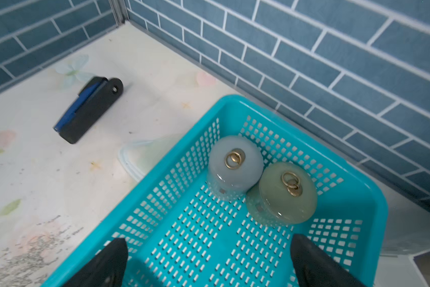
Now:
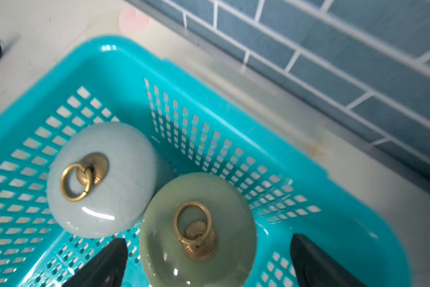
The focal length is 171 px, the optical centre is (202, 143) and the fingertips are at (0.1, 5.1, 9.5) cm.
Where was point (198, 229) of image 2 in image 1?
[293, 182]
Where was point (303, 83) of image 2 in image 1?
[316, 123]
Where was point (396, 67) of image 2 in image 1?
[368, 118]
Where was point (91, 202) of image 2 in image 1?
[240, 170]
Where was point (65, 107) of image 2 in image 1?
[210, 127]
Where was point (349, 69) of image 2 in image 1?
[343, 117]
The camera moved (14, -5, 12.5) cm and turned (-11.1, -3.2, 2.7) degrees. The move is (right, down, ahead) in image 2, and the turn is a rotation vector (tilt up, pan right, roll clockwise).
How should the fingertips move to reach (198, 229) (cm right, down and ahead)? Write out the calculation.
In image 1: (293, 182)
Lens distortion: small
With the camera's turn undone = (293, 182) rotated by (11.1, 3.2, -2.7) degrees = (304, 144)
Shift in x = 304 - 198 = 106 px
Pixels from centre = 304 - 202 = 102 px
Depth = (focal length * move right - pixels from centre * move ahead) / shift = (171 * 14 - 102 * 12.5) / 106 = (2394 - 1275) / 106 = 1119 / 106 = 10.6 cm
Right of the camera ~ -0.2 cm
Down from the camera ~ 4.9 cm
Offset = (right, down, depth) - fingertips = (-0.2, 4.9, 10.6) - (0.1, 5.1, 9.5) = (-0.3, -0.2, 1.1) cm
Would the fingertips close on that exact spot? maybe
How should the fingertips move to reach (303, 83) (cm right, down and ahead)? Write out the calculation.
In image 1: (316, 123)
Lens distortion: small
With the camera's turn undone = (316, 123) rotated by (11.1, 3.2, -2.7) degrees = (334, 80)
Shift in x = 334 - 303 = 31 px
Pixels from centre = 334 - 202 = 132 px
Depth = (focal length * move right - pixels from centre * move ahead) / shift = (171 * 14 - 132 * 12.5) / 31 = (2394 - 1650) / 31 = 744 / 31 = 24.0 cm
Right of the camera ~ 14.3 cm
Down from the camera ~ -7.8 cm
Offset = (right, down, depth) - fingertips = (14.3, -7.8, 24.0) - (0.1, 5.1, 9.5) = (14.2, -12.9, 14.5) cm
Would the fingertips close on that exact spot? no
